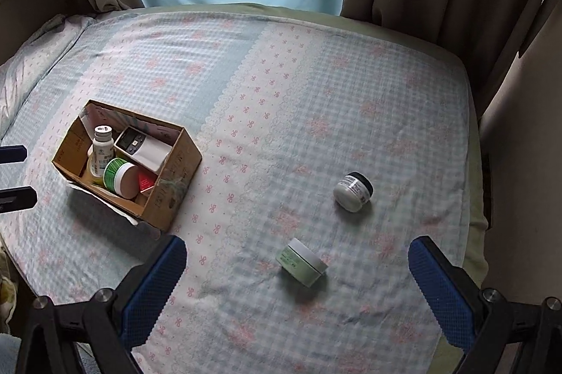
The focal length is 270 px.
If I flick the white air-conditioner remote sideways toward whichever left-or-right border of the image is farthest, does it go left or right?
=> right
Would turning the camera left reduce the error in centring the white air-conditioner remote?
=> yes
